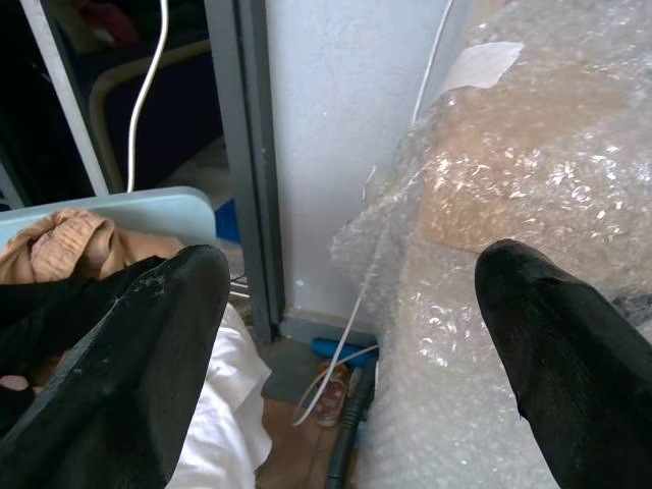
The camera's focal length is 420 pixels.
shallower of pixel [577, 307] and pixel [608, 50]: Pixel [577, 307]
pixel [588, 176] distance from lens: 15.4 cm
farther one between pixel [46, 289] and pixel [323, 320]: Pixel [323, 320]
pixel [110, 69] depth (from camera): 95.7 cm
